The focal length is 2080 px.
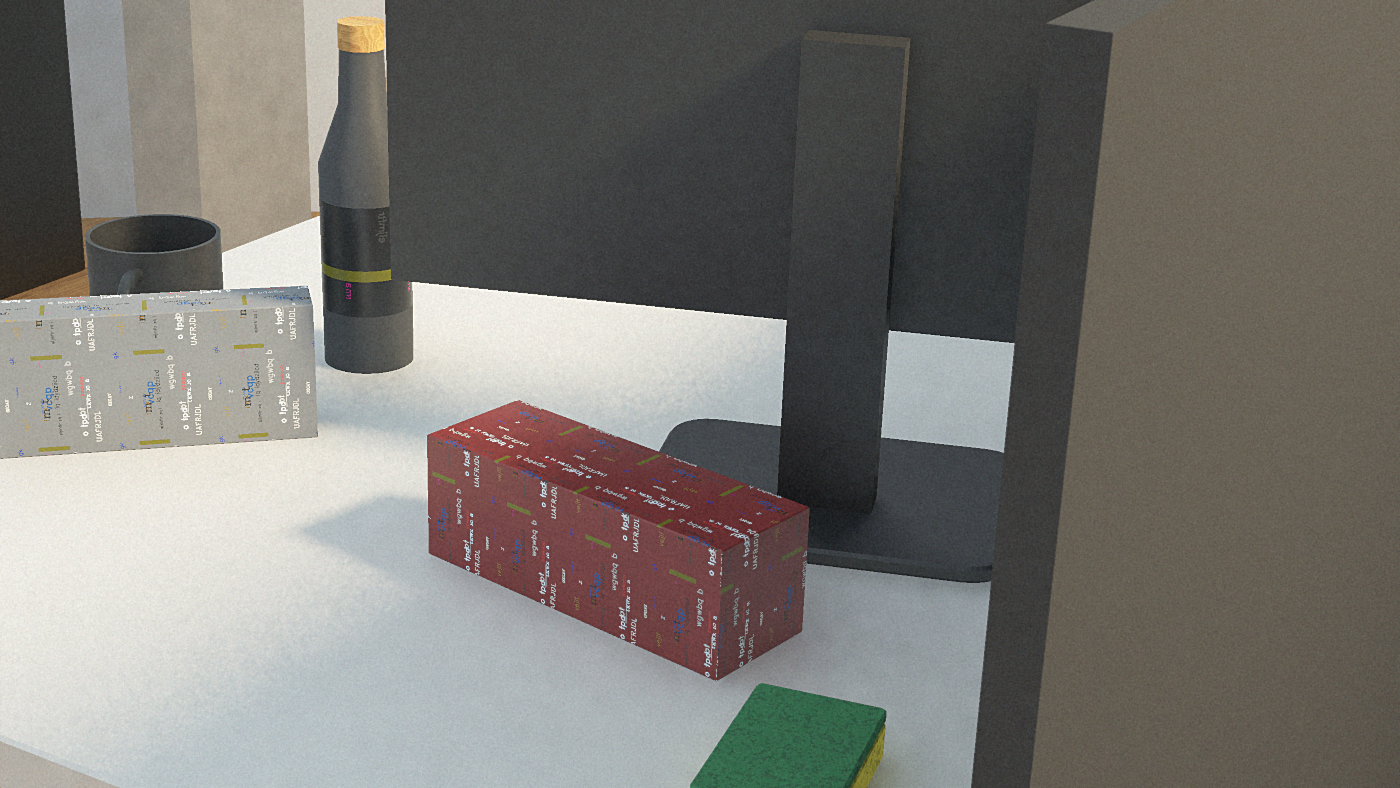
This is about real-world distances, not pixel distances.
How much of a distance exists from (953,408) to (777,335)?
0.556 feet

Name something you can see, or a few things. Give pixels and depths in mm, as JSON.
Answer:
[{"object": "bottle", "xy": [360, 216], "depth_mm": 1347}]

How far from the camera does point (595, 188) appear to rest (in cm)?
117.8

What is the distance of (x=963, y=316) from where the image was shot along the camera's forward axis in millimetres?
1162

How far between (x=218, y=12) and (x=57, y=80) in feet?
1.25

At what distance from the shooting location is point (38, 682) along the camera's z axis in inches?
39.43

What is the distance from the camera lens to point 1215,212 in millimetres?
733

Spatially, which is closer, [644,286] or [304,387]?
[644,286]

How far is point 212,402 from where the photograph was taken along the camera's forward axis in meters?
1.26

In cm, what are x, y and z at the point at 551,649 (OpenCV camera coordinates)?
(-7.5, 12.9, 104.9)

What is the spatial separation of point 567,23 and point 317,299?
17.67 inches

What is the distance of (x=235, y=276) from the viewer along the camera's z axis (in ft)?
5.12

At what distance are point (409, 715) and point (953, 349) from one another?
60.8 cm

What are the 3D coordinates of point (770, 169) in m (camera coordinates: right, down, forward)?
(0.039, -0.125, 1.154)

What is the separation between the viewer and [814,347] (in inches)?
45.60

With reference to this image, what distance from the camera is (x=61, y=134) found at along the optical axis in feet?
12.38

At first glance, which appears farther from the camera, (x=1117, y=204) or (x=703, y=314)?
(x=703, y=314)

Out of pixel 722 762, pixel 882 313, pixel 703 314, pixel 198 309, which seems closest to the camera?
pixel 722 762
